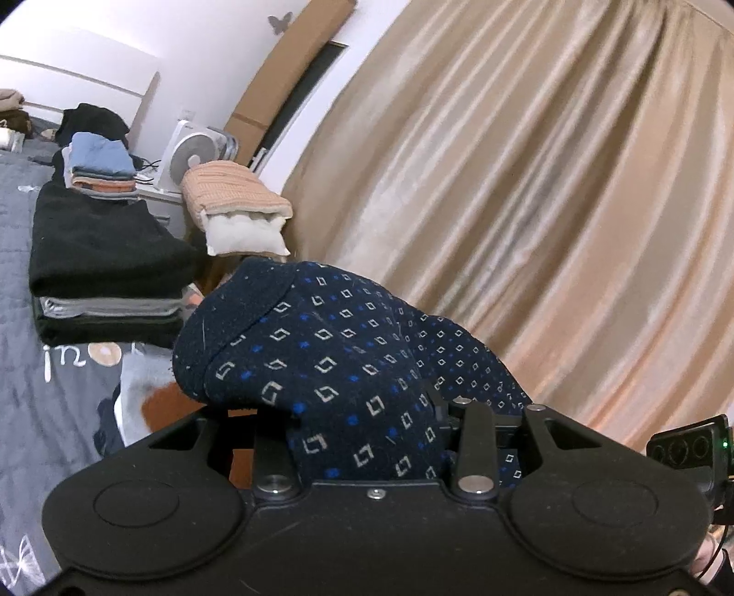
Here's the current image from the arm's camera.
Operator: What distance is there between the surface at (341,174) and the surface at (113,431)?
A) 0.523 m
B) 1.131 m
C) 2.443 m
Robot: B)
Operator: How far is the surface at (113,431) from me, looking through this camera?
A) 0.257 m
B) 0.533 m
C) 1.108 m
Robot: A)
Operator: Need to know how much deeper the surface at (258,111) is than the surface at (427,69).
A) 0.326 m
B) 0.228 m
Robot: A)
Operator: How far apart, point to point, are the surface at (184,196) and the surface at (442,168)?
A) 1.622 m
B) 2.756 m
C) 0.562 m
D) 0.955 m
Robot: D)
